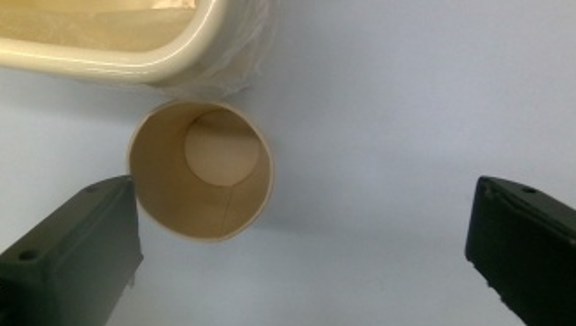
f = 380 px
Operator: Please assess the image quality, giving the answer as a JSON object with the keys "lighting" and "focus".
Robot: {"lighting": "somewhat dim, with soft shadows", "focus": "slightly soft"}
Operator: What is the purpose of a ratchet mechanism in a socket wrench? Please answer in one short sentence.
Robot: It allows the handle to swing back without turning the fastener in the reverse direction.
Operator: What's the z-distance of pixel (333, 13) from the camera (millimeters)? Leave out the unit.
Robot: 251
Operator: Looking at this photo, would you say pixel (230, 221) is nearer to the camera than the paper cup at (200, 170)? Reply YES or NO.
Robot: YES
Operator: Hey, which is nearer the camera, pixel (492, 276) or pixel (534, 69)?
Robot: pixel (492, 276)
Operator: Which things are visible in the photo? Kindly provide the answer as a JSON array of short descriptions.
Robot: ["empty tan paper cup", "cream container with a rounded rim, partly in view", "two dark gripper fingers", "pale smooth surface"]
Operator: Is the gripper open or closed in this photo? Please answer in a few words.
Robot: The gripper is open.
